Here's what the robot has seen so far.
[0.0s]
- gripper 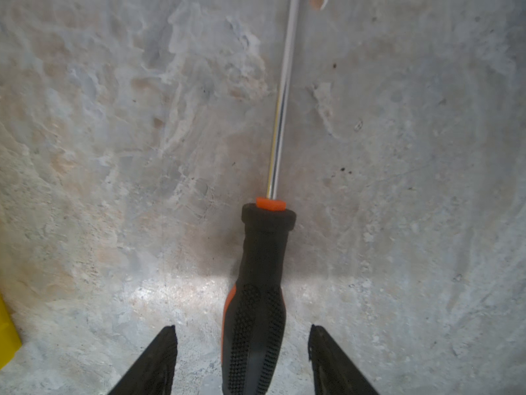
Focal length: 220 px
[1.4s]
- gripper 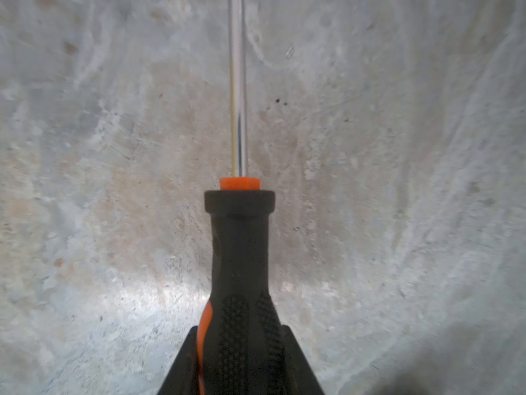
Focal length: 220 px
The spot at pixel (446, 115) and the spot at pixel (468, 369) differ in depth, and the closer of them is the spot at pixel (446, 115).
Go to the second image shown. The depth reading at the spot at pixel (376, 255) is 0.128 metres.
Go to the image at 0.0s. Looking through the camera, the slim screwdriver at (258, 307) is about 0.096 metres away.
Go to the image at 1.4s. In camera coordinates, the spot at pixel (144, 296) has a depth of 0.115 metres.
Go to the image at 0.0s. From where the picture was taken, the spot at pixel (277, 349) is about 0.100 metres away.
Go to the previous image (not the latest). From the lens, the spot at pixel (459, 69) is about 0.108 metres away.
